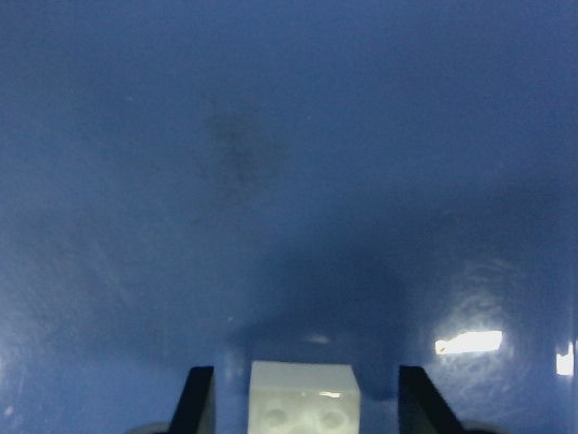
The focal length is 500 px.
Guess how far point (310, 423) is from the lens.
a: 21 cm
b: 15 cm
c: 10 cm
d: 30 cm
b: 15 cm
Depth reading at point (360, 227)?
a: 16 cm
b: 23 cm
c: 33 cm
a: 16 cm
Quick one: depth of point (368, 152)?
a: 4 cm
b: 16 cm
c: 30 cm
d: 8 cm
b: 16 cm
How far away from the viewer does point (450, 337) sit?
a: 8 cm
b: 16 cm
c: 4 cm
b: 16 cm
